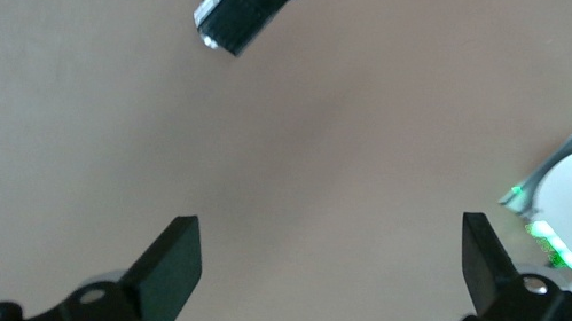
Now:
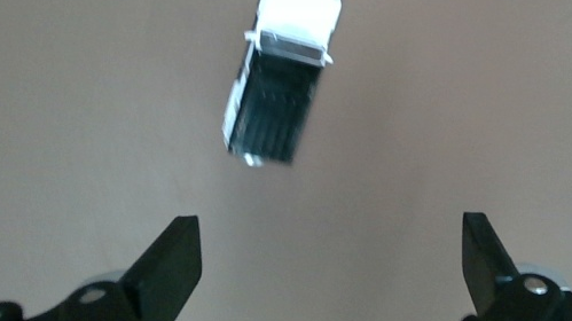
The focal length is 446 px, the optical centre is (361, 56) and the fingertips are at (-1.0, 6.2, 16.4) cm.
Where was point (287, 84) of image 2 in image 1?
[260, 0]
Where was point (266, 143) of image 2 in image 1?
[226, 35]
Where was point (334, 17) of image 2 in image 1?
out of view
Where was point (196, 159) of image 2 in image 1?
[164, 25]
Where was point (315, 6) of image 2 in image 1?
out of view
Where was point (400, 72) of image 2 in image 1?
[341, 26]
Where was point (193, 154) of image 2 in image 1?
[163, 20]
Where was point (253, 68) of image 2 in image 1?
out of view
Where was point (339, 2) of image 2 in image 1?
out of view
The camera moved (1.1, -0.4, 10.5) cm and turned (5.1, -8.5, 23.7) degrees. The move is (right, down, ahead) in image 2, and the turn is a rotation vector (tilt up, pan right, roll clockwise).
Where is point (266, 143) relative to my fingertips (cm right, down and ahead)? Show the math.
Match in image 1: (226, 35)
Lens distortion: small
Corrected for the turn = (226, 35) rotated by (-5.1, 8.5, -23.7) degrees = (304, 115)
Disparity in x = 304 − 266 = 38 px
Pixels from centre = 304 − 361 = -57 px
Depth = (focal length × move right − pixels from centre × move ahead) ÷ disparity = (446 × 1.1 − (-57) × 10.5) ÷ 38 = (490.6 − (-598.5)) ÷ 38 = 1089.1 ÷ 38 = 28.7 cm
Right of the camera = (x − centre x) × depth ÷ focal length = (266 − 361) × 28.7 ÷ 446 = -6.1 cm
Down from the camera = (y − centre y) × depth ÷ focal length = (143 − 56) × 28.7 ÷ 446 = 5.6 cm
From the fingertips = (right, down, depth) − fingertips = (-6.1, 5.6, 28.7) − (-1.0, 6.2, 16.4) = (-5.1, -0.6, 12.3) cm
Between the fingers? no
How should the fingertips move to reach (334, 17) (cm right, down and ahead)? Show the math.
Match in image 1: out of view, so can't triangulate
Depth ≈ 29.9 cm
Right of the camera = (x − centre x) × depth ÷ focal length = (334 − 361) × 29.9 ÷ 446 = -1.8 cm
Down from the camera = (y − centre y) × depth ÷ focal length = (17 − 56) × 29.9 ÷ 446 = -2.6 cm
From the fingertips = (right, down, depth) − fingertips = (-1.8, -2.6, 29.9) − (-1.0, 6.2, 16.4) = (-0.8, -8.8, 13.5) cm
Between the fingers? no
